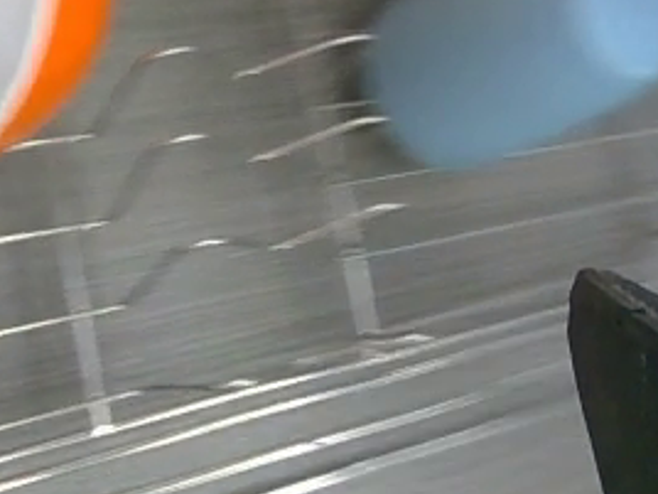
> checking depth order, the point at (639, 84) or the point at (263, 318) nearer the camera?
the point at (639, 84)
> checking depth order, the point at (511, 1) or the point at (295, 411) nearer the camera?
the point at (511, 1)
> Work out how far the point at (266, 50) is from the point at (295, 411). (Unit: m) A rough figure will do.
roughly 0.15 m
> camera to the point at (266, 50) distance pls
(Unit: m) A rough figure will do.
roughly 0.40 m
